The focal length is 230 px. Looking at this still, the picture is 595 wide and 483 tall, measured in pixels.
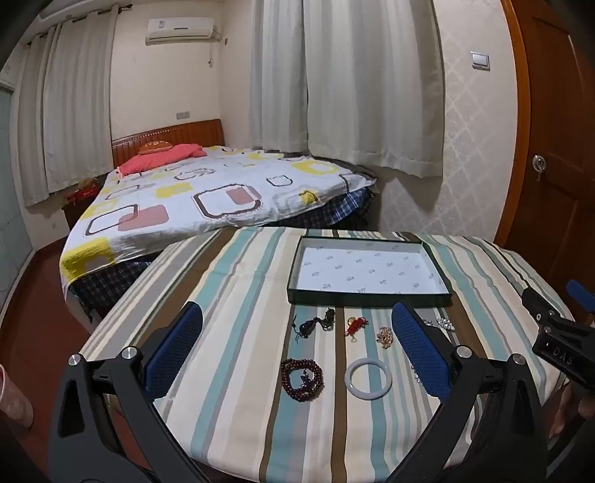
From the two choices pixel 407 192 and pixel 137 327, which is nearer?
pixel 137 327

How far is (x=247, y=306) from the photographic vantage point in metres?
0.411

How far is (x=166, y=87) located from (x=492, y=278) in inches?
123.83

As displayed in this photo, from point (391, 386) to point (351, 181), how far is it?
1013mm

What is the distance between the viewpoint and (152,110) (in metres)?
1.930

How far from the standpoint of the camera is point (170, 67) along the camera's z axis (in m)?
1.802

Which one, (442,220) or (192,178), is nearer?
(442,220)

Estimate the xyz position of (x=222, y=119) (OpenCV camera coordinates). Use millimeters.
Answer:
(-945, -1519, 2510)

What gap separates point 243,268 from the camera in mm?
517

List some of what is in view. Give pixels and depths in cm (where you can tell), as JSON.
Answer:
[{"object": "patterned sheet", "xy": [208, 200], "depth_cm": 83.8}, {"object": "dark red beaded bracelet", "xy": [302, 378]}, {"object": "red knotted charm", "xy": [354, 326], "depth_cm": 35.7}, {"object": "pale white jade bangle", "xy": [367, 378]}]

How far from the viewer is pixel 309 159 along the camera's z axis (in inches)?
55.27

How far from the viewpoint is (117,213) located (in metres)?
0.700

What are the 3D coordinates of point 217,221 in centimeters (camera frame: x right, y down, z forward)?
(-27.2, -6.1, 74.7)

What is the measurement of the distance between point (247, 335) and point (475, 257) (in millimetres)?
632

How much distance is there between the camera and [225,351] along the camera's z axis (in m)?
0.318

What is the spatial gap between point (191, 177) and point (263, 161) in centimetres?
50.8

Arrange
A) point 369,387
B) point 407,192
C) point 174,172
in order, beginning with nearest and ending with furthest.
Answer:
point 369,387, point 407,192, point 174,172

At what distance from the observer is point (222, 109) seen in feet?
7.977
